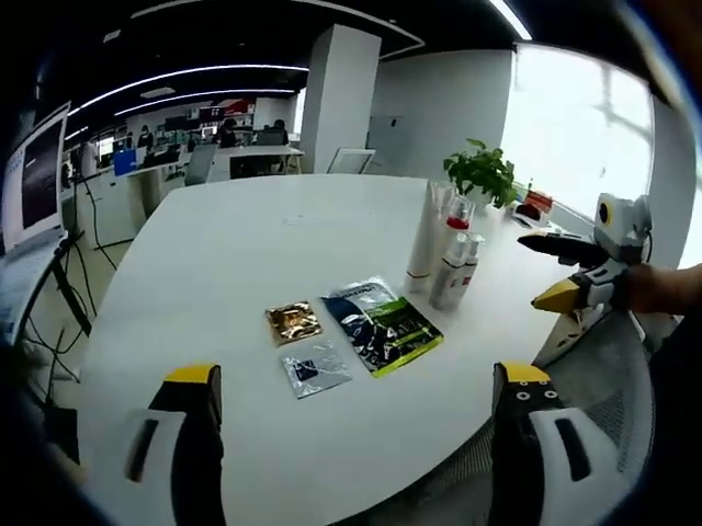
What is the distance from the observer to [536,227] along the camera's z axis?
39.71 inches

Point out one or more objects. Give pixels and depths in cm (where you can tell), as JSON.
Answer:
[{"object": "bright window", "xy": [581, 121]}, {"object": "plant", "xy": [483, 172], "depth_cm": 86.3}]

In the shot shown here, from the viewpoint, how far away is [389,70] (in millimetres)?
2867

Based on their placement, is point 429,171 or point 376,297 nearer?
point 376,297

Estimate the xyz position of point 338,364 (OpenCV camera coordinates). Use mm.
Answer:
(-21, 118, 249)

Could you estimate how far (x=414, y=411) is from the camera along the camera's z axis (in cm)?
20.4

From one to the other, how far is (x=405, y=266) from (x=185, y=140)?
5972 mm

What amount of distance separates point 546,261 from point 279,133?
406.0cm

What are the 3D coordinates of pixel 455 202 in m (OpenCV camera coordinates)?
(0.154, -0.093, 0.330)

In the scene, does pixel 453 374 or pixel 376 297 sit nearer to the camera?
pixel 453 374

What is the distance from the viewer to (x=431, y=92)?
7.963ft

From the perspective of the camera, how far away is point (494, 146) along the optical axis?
202.6 cm

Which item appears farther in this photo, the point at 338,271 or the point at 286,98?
the point at 286,98

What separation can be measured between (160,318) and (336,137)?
2.946 metres

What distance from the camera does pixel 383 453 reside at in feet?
0.531

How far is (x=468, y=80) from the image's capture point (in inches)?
76.59

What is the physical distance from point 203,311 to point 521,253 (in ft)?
2.777

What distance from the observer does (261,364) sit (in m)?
0.232
